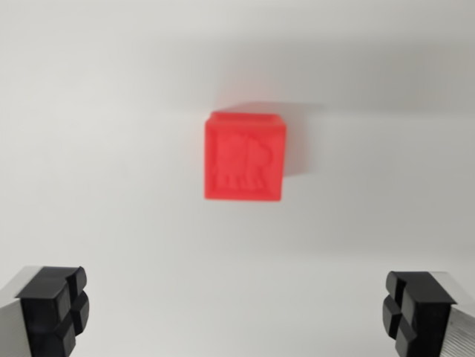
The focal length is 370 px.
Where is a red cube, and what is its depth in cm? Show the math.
Pixel: (245, 149)
Endpoints: (205, 155), (284, 157)
Size in the image = √((284 - 205)² + (157 - 155)²) = 79 px
Physical size ≈ 5.3 cm
Depth = focal length · physical size / size in the image = 370 · 5.3 / 79 = 24.8 cm
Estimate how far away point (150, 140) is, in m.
0.302
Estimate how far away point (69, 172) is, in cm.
31.0
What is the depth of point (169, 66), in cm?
28.5
